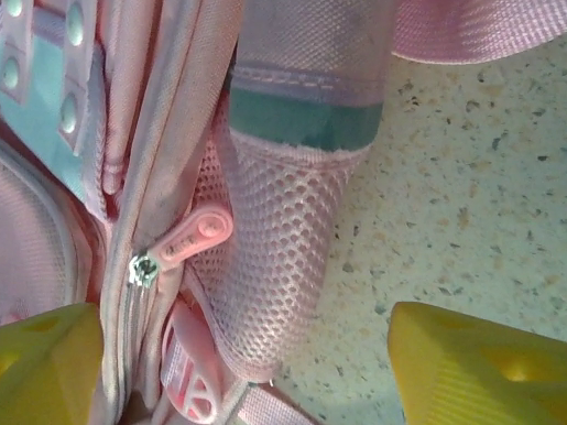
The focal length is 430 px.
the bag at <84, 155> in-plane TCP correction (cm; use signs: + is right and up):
[-5.6, 0.8]
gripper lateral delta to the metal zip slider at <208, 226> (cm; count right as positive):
-1.1
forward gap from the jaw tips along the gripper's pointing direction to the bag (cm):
7.0
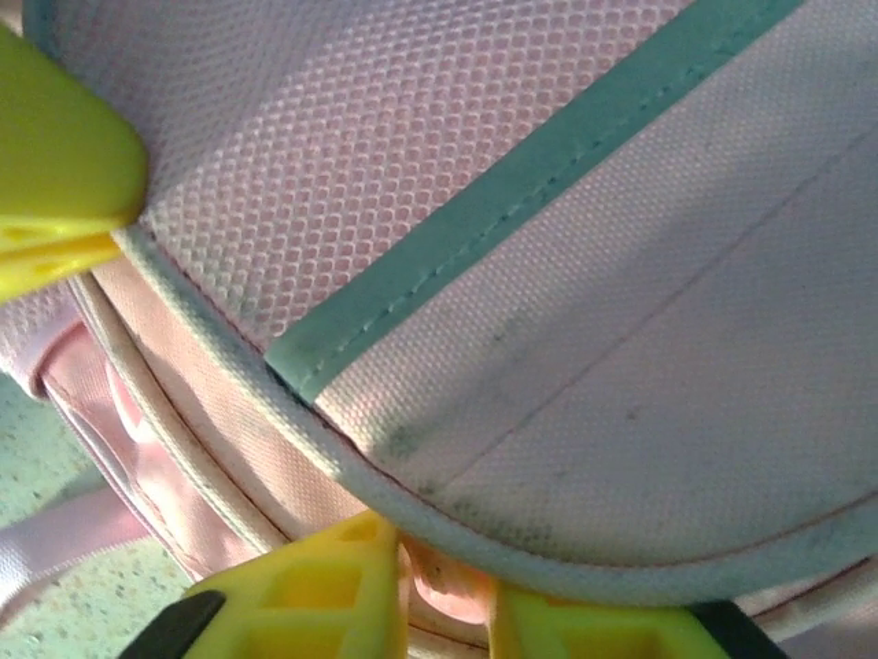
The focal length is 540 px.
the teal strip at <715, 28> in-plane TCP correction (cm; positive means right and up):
[3.2, 7.7]
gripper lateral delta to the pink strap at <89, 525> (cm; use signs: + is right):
-12.7
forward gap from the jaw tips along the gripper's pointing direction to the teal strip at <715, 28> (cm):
0.6
